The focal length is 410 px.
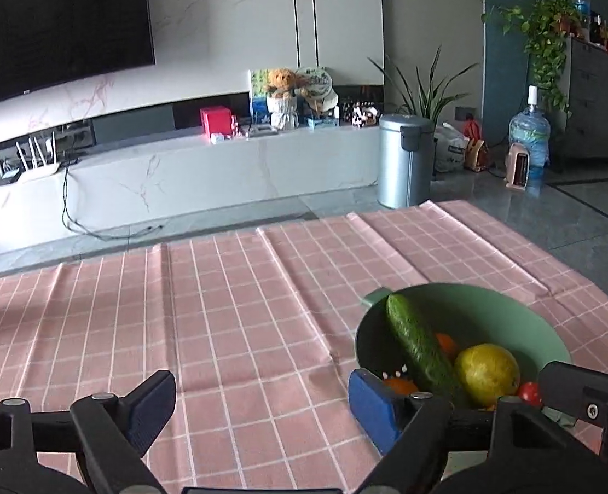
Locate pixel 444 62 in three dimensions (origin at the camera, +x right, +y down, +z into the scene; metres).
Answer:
(0.871, -1.129, 2.215)

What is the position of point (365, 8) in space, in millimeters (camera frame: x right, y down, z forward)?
(361, -1290, 1924)

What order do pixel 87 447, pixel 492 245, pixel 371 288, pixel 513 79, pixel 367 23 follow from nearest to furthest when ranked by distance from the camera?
pixel 87 447
pixel 371 288
pixel 492 245
pixel 367 23
pixel 513 79

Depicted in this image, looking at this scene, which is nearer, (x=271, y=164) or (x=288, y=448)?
(x=288, y=448)

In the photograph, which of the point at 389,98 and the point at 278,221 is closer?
the point at 278,221

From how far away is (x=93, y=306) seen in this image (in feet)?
1.663

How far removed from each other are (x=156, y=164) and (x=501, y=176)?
6.461 ft

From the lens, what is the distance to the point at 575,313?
0.476m

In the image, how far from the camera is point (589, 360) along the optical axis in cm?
39.3

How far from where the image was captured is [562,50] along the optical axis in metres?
2.124

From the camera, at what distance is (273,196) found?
6.394ft

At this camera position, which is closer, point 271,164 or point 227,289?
point 227,289

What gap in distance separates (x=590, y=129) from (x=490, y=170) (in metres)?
1.079

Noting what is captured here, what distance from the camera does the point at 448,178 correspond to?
88.05 inches

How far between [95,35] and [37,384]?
1.660 meters

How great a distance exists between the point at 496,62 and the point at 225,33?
1.750 m

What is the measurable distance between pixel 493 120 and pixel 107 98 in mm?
2365

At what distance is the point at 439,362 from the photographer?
0.331m

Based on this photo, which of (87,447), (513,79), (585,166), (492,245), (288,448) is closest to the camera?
(87,447)

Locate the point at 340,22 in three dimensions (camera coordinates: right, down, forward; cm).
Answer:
(21.5, -118.7, 192.0)

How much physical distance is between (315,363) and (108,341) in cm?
25.0

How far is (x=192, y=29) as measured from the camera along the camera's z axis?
169.5 centimetres

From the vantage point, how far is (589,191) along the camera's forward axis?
7.218 ft
